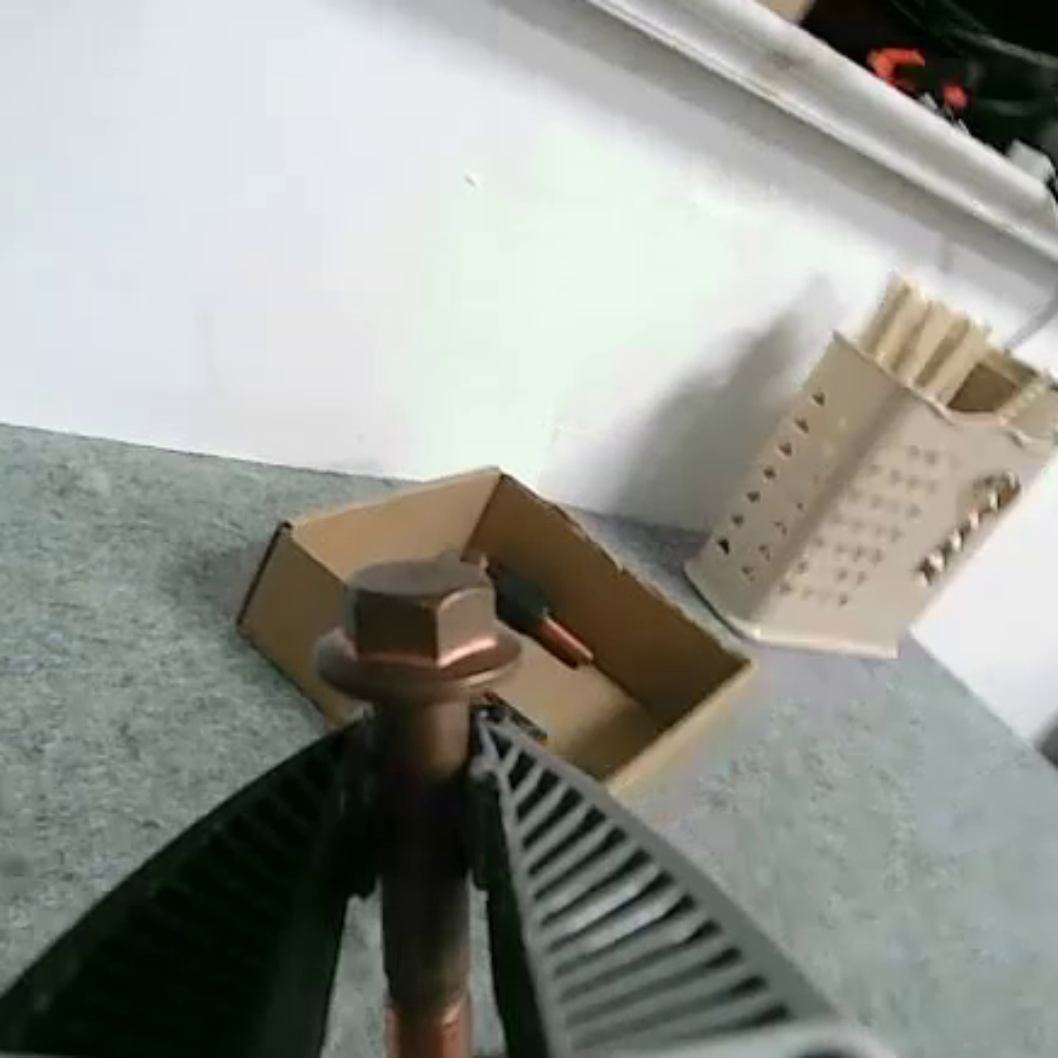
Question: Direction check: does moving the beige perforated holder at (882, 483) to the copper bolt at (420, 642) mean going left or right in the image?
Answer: left

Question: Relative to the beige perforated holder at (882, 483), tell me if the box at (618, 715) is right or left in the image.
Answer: left

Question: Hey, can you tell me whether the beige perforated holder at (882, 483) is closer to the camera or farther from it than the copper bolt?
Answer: farther

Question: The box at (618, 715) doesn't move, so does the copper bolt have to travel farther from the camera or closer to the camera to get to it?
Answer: farther

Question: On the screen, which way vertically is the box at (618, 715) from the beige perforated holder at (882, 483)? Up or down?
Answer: down

